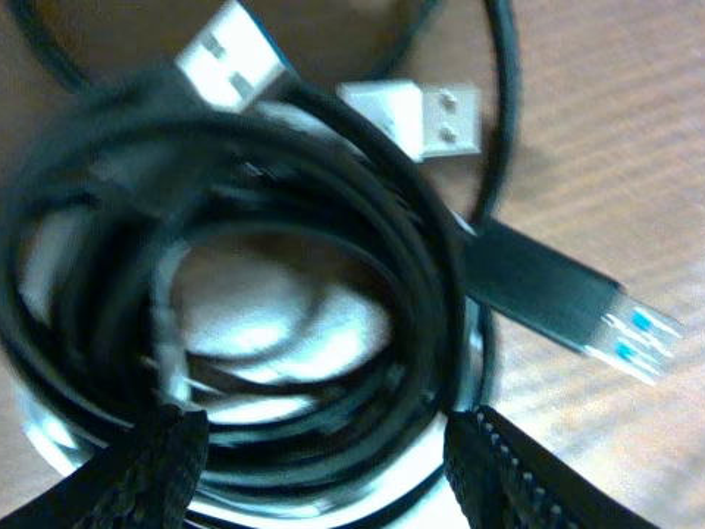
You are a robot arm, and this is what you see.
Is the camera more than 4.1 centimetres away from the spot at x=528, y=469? yes
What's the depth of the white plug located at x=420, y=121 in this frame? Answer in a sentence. It's 11.0 centimetres away.
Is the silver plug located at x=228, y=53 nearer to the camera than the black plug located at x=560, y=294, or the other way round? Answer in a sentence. The silver plug is nearer.
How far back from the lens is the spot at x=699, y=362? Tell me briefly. Close to 15.4 centimetres.
